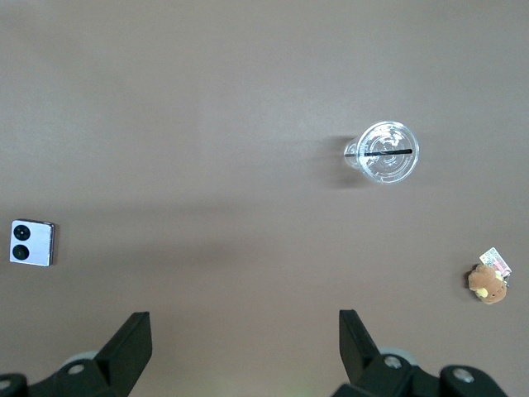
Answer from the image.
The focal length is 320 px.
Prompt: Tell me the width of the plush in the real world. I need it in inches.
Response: Roughly 3 in.

